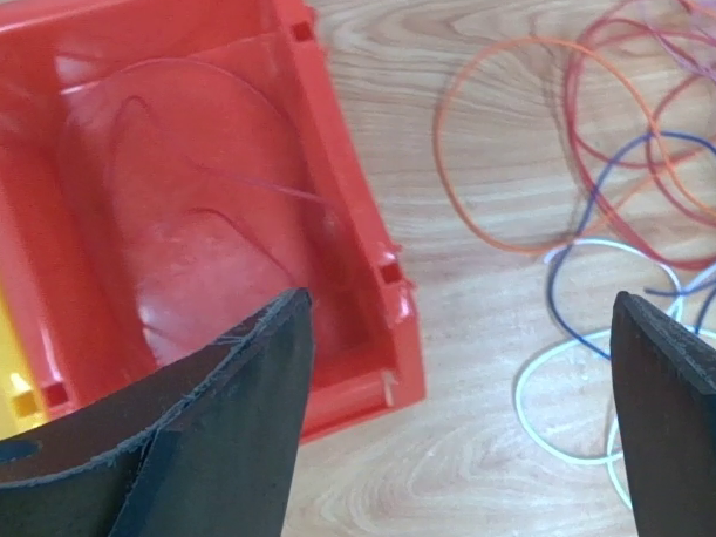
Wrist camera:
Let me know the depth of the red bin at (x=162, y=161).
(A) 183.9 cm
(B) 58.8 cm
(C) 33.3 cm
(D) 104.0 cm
(C) 33.3 cm

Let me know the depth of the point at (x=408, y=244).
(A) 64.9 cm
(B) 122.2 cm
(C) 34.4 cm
(C) 34.4 cm

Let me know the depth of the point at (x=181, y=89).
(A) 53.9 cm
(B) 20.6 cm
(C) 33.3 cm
(C) 33.3 cm

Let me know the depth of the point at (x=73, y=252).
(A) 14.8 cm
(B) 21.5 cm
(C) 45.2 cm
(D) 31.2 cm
(D) 31.2 cm

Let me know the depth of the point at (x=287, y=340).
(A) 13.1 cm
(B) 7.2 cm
(A) 13.1 cm

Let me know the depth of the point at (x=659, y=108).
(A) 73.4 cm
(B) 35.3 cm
(B) 35.3 cm

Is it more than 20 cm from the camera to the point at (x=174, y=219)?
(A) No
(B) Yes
(B) Yes

